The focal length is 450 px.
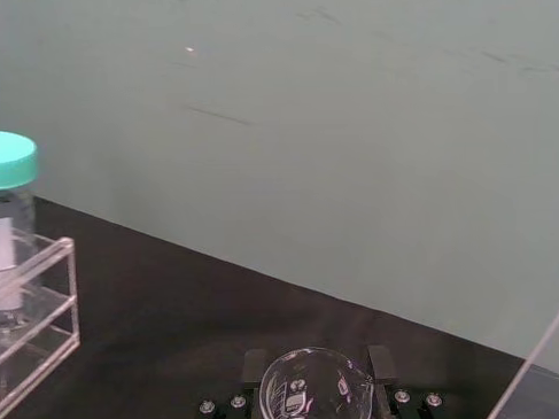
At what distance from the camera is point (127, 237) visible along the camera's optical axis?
1.178 ft

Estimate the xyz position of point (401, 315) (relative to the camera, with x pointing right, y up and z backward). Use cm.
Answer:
(21.2, -18.4, -77.8)

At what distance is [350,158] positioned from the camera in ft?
2.185

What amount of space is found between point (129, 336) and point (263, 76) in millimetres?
463

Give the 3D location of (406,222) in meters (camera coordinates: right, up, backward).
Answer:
(0.196, -0.019, -0.687)

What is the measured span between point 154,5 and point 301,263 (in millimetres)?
464

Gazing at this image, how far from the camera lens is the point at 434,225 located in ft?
2.214

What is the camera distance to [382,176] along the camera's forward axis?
663mm

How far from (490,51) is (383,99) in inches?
5.61

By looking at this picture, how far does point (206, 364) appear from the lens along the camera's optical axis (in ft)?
0.884

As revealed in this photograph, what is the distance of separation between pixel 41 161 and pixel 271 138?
455 millimetres

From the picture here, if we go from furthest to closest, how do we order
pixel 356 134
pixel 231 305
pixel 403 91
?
pixel 356 134 > pixel 403 91 > pixel 231 305

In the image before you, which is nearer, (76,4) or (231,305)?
(231,305)

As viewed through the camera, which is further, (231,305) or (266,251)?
(266,251)

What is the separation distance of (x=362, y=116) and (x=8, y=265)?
0.508 m

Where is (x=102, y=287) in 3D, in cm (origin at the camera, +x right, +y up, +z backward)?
(-11.9, -5.3, -30.8)

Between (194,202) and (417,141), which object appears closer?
(417,141)

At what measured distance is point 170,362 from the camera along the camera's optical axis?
0.267m

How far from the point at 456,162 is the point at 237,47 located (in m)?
0.347

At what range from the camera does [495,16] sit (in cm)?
52.2

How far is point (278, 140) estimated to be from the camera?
688 millimetres

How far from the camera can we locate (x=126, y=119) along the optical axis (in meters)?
0.751

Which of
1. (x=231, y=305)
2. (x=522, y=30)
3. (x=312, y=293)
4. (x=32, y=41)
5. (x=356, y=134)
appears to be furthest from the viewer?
(x=32, y=41)
